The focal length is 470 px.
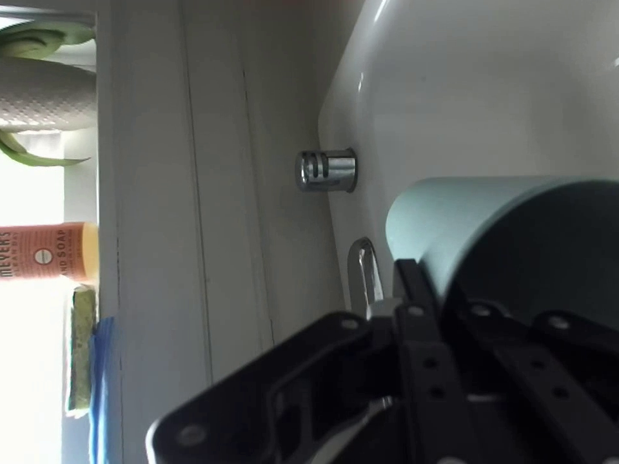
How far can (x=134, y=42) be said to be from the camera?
627mm

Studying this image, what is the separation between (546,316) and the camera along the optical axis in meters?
0.119

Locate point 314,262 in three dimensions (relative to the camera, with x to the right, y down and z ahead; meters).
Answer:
(0.007, 0.036, 0.556)

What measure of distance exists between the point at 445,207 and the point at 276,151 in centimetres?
45.6

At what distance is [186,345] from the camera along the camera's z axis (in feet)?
1.685

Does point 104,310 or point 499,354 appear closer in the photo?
point 499,354

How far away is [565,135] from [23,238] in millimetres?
559

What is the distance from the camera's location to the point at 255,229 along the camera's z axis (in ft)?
1.869

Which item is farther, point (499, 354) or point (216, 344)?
point (216, 344)

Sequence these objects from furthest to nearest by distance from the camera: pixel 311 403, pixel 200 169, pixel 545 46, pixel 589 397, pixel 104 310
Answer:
1. pixel 200 169
2. pixel 104 310
3. pixel 545 46
4. pixel 311 403
5. pixel 589 397

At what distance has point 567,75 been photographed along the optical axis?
427mm

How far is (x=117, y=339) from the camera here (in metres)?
0.493

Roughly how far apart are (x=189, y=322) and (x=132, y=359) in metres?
0.066

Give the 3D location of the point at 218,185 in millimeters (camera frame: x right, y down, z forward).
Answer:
(-109, -57, 583)

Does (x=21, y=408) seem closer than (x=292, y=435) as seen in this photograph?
No

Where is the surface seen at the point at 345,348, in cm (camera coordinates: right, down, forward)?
(0.9, 2.8, 11.1)

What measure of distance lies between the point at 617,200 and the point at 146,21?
64.4cm

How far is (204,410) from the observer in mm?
91

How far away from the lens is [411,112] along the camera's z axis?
459 millimetres

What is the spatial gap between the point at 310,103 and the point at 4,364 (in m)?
0.504

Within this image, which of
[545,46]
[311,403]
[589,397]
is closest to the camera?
[589,397]

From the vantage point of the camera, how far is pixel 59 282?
0.531 meters

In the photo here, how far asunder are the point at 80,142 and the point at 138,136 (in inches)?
4.71
